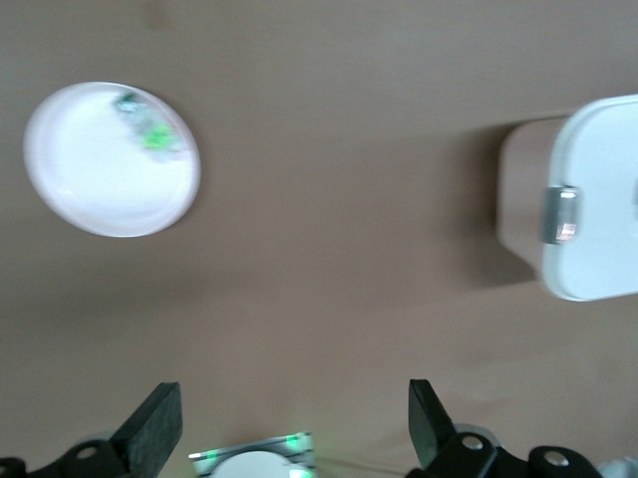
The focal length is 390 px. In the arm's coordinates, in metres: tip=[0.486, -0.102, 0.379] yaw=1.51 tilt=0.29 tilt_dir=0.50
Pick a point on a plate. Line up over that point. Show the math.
Plate: at (112, 164)
Spot straight below the gripper: (269, 197)
Offset right in the picture ~ -0.192 m
Offset up in the picture ~ 0.052 m
Picture right, in the arm's axes = (cos(yaw), sin(yaw)) = (cos(1.51), sin(1.51)) = (0.061, 0.998)
Picture up, in the arm's axes = (-sin(yaw), cos(yaw)) = (-0.998, 0.061)
Move = offset right * picture right + offset up * picture up = -0.192 * (0.061, 0.998) + 0.052 * (-0.998, 0.061) = (-0.064, -0.188) m
Goal = tip + move = (0.486, -0.102) + (-0.064, -0.188) = (0.422, -0.290) m
Length of the move = sqrt((-0.064)**2 + (-0.188)**2) = 0.199 m
Lined up already (within 0.02 m)? 0.199 >= 0.02, so no
